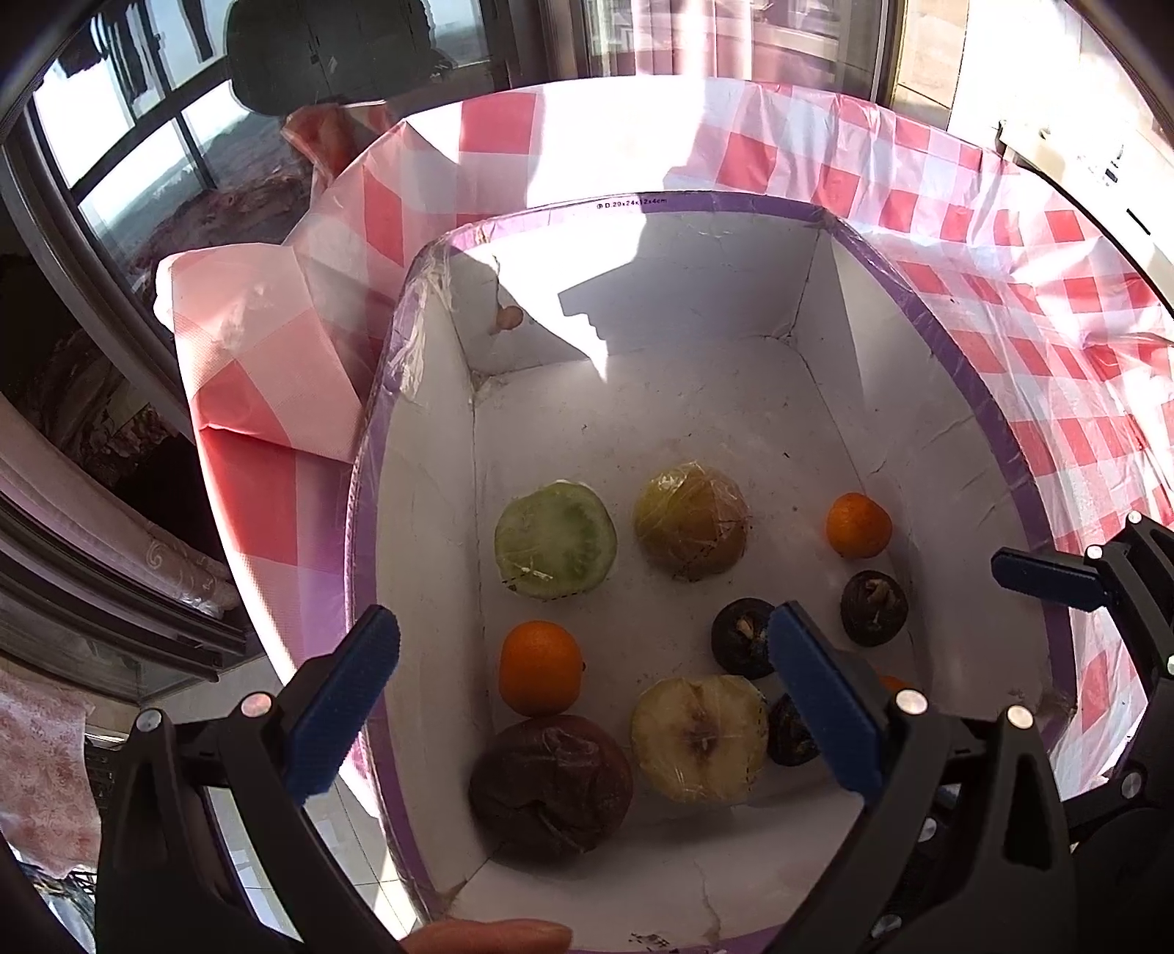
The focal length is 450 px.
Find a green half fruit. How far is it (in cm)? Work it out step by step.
Location: (555, 539)
Edge pixels: (494, 561), (613, 523)
Size in pixels = sqrt((613 - 494)**2 + (561 - 523)**2) = 125 px
True size ~ 6.1 cm
Depth = focal length * true size / size in pixels = 450 * 6.1 / 125 = 22.0 cm
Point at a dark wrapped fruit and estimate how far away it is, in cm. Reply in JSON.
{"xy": [551, 789], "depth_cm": 13.9}
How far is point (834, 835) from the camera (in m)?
0.145
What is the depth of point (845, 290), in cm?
22.3
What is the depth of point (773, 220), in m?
0.224
